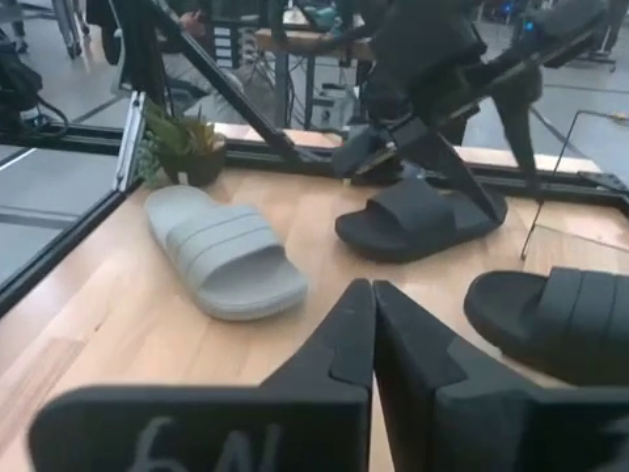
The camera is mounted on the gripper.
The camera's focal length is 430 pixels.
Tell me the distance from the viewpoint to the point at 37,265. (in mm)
Maybe 462 millimetres.
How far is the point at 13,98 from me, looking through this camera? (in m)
0.676 metres from the camera.
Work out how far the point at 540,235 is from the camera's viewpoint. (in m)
Roughly 0.478 metres.
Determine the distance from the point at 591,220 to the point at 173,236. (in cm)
I'd say 56.0 centimetres.
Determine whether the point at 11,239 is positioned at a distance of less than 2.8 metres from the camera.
Yes.
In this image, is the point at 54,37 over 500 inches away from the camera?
No.
